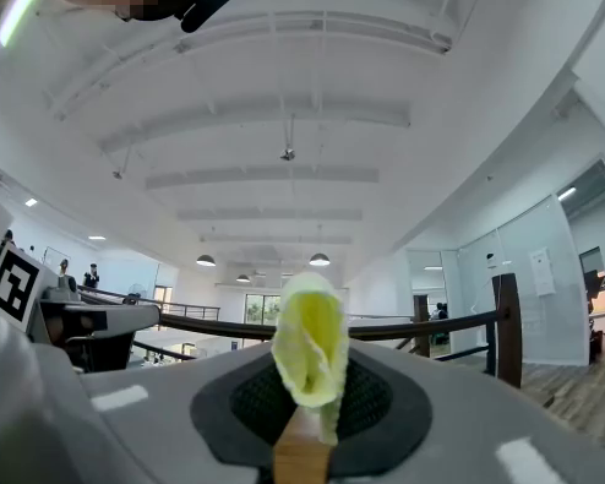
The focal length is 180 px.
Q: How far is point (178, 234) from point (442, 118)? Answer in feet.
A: 25.2
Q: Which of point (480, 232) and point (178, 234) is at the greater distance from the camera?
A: point (178, 234)
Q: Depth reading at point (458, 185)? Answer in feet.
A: 4.9
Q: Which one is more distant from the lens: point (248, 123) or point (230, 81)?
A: point (248, 123)
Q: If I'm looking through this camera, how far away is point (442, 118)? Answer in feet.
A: 5.3
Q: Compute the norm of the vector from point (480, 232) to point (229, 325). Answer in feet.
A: 15.1
